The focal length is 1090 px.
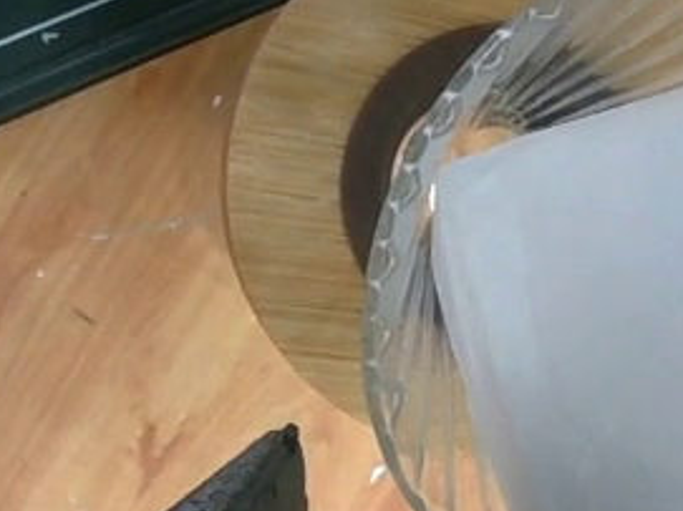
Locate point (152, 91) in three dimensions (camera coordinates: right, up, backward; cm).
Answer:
(-5.3, 4.7, -33.1)

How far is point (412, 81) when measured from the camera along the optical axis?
19.7 cm

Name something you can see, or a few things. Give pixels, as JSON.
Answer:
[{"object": "glass dripper", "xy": [512, 91]}]

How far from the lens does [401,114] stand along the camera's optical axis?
19.7cm

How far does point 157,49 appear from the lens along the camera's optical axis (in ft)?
0.964

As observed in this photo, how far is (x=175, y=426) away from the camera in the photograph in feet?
1.119

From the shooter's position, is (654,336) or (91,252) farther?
(91,252)

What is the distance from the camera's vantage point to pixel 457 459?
0.141 meters

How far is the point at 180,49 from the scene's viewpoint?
0.315 m

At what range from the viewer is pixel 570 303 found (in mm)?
115

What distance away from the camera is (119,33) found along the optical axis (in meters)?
0.292

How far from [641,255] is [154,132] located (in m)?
0.240

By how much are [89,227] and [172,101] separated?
4.4 cm

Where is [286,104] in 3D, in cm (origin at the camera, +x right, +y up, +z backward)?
(-0.9, 2.6, -19.2)

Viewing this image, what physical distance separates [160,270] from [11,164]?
1.98 inches

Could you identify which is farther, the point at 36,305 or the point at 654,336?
the point at 36,305
